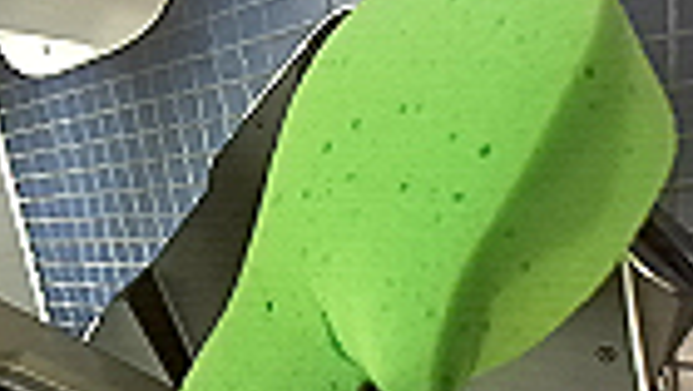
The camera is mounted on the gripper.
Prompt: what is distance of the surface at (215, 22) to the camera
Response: 68.1 centimetres.

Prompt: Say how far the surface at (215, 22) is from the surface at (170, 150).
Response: 24.2 centimetres.

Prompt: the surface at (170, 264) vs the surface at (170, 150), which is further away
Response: The surface at (170, 150).

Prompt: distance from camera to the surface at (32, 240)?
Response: 102.4 centimetres.

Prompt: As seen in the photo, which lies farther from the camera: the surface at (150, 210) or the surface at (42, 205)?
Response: The surface at (42, 205).

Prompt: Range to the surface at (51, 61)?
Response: 83.2 centimetres.

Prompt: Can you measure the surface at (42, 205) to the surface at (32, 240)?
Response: 11.7 centimetres.

